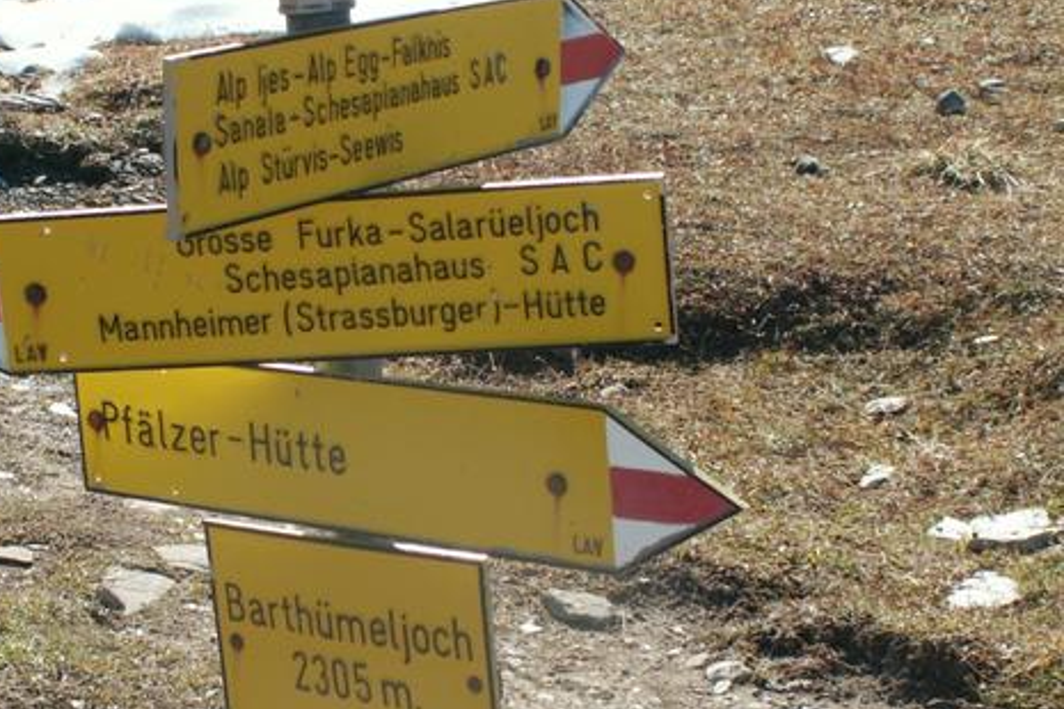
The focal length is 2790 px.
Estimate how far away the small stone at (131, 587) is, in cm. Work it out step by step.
Opposite edges: (102, 577), (170, 591)
True size ≈ 14.1 cm
Apparent size = √((170 - 102)² + (591 - 577)²) = 69 px
Distance from the camera = focal length × true size / apparent size = 2790 × 14.1 / 69 = 570.1 cm
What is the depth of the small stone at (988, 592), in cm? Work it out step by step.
Opposite edges: (946, 597), (1022, 596)
True size ≈ 14.5 cm
Apparent size = √((1022 - 946)² + (597 - 596)²) = 76 px
Distance from the camera = focal length × true size / apparent size = 2790 × 14.5 / 76 = 532.3 cm
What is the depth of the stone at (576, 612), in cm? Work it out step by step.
Opposite edges: (542, 604), (623, 617)
True size ≈ 16.3 cm
Apparent size = √((623 - 542)² + (617 - 604)²) = 82 px
Distance from the camera = focal length × true size / apparent size = 2790 × 16.3 / 82 = 554.6 cm
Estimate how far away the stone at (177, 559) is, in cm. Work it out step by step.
Opposite edges: (155, 554), (207, 554)
True size ≈ 10.9 cm
Apparent size = 207 - 155 = 52 px
Distance from the camera = focal length × true size / apparent size = 2790 × 10.9 / 52 = 584.8 cm
